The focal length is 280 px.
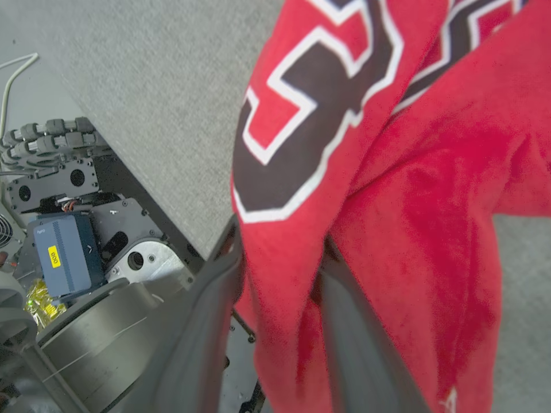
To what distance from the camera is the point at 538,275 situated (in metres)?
0.103

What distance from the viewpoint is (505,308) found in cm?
11.1

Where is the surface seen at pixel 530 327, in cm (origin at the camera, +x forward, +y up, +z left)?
(10.7, -4.7, -10.0)

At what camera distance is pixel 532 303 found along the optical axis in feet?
0.346

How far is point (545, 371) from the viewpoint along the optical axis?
0.357 feet

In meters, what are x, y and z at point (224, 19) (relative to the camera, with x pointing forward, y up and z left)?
(0.133, 0.091, 0.025)

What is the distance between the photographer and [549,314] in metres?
0.104

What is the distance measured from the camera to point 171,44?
14.4 cm

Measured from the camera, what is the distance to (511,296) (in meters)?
0.109

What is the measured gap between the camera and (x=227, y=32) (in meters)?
0.133

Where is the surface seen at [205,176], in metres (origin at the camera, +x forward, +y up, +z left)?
(0.146, 0.016, 0.037)

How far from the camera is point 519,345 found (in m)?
0.110
